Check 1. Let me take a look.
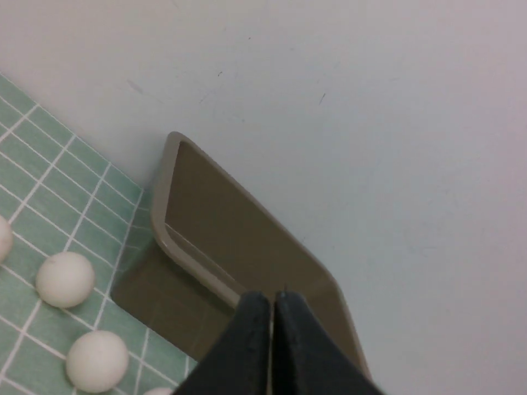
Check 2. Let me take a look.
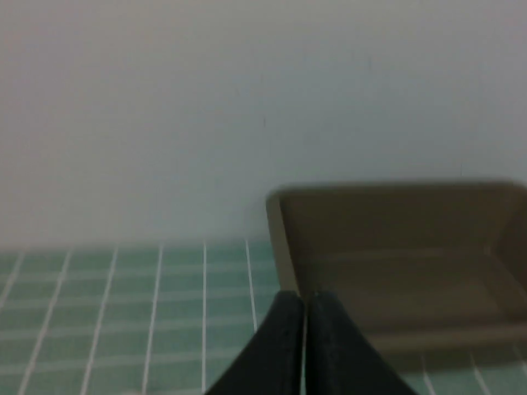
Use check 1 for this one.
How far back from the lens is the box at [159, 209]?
38.3 cm.
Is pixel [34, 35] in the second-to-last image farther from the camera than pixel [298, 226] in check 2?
No.
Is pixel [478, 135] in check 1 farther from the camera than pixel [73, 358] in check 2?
Yes.
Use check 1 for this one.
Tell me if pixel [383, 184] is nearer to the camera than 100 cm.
Yes.
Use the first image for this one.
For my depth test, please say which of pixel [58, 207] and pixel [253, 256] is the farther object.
Pixel [253, 256].
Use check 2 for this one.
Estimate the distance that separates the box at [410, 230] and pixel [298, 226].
14.1 cm.
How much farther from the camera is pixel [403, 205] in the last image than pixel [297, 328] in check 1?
48.9 cm.
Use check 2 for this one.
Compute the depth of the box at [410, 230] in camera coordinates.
60.3 cm.
